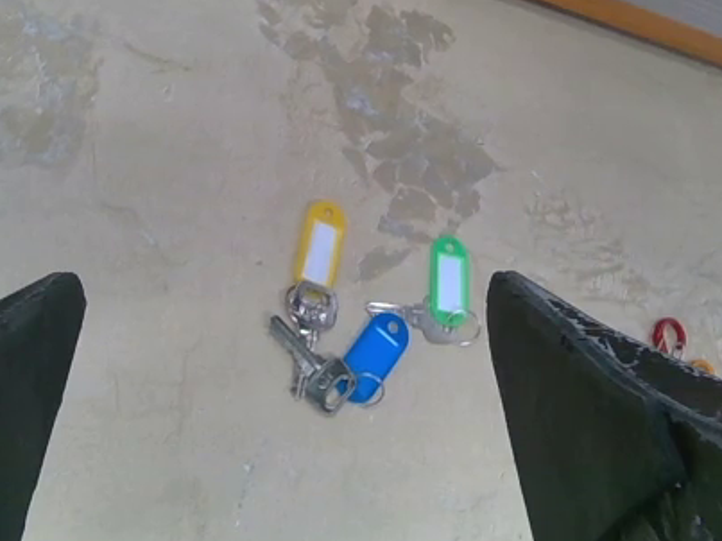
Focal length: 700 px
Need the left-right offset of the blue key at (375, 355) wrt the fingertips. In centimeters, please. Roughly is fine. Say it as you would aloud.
four centimetres right
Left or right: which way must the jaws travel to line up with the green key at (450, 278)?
right
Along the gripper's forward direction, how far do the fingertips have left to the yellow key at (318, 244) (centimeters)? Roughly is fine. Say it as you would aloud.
twelve centimetres
